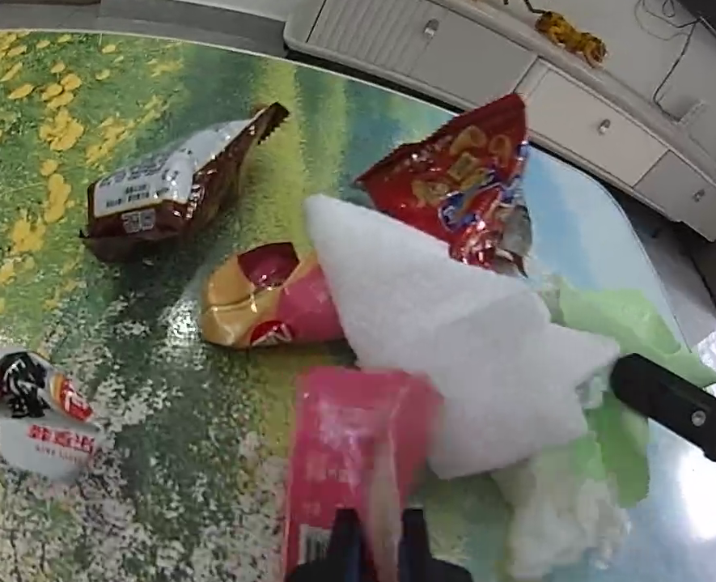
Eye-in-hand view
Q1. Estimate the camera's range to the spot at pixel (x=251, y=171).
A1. I'd say 0.221 m.

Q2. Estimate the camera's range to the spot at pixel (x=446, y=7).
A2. I'd say 1.116 m.

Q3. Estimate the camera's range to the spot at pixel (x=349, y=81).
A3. I'd say 0.322 m.

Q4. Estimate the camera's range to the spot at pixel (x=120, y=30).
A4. I'd say 1.241 m.

